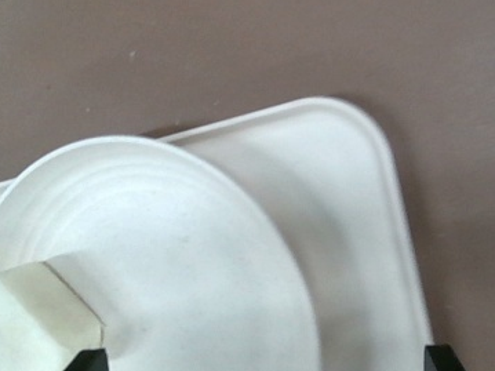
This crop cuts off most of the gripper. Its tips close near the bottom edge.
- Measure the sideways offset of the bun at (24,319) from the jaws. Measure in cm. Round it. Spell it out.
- Left by twelve centimetres.
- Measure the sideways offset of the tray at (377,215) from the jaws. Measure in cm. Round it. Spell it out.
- Right by five centimetres.
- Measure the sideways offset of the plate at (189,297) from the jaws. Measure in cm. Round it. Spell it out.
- Left by five centimetres.
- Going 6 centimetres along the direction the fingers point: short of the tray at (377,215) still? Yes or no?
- Yes.
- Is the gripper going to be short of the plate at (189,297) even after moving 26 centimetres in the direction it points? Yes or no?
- No.
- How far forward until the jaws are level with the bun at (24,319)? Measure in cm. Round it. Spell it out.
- Nine centimetres.
